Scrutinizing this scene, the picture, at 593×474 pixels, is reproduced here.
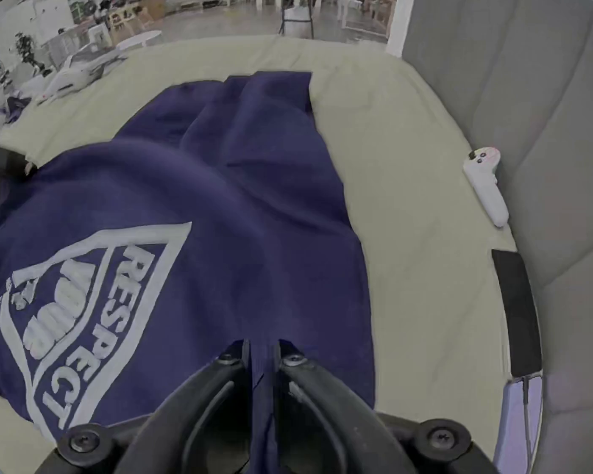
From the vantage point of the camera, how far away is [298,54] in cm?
45.1

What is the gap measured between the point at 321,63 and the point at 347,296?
18.91 inches

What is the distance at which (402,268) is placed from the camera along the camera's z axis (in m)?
0.20

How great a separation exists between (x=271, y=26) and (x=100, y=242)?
12.705 ft

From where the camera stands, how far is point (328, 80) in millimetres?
375

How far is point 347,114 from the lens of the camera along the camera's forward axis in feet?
1.03

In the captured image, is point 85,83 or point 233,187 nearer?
point 233,187

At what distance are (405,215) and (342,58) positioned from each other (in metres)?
0.46

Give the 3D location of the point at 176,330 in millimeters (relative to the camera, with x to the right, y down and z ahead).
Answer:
(-84, 67, 149)

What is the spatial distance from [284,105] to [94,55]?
2.210 ft

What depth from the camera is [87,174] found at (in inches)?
7.93

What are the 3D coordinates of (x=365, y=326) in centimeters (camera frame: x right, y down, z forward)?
(5.2, 6.6, 16.8)

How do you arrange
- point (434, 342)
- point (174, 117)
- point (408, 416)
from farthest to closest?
1. point (174, 117)
2. point (434, 342)
3. point (408, 416)

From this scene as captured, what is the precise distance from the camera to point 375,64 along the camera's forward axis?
18.51 inches

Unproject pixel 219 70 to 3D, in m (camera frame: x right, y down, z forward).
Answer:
(-0.139, -0.327, 0.379)

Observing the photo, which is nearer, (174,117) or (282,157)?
(282,157)

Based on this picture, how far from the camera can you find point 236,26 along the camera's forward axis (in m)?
2.53

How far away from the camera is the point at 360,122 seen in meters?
0.31

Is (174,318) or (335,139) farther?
(335,139)

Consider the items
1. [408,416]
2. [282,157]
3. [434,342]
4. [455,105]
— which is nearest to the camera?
[408,416]

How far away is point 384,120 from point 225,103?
0.741ft

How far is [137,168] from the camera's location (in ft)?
0.66

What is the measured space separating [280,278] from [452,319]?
0.506 ft
